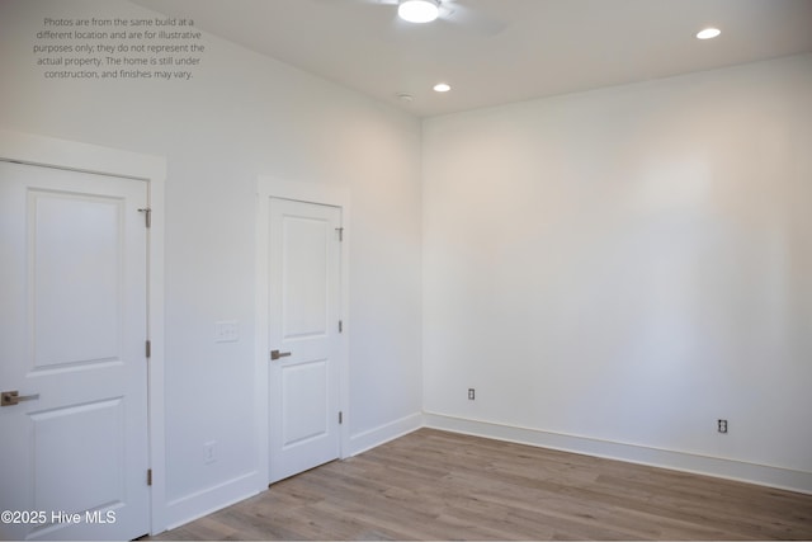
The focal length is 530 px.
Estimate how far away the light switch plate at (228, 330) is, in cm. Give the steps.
Edges: (213, 331), (239, 331)
Real span ≈ 16.9 cm
Span in pixels = 239 - 213 = 26 px
Distance from the camera = focal length · real span / span in pixels = 530 · 16.9 / 26 = 344.5 cm
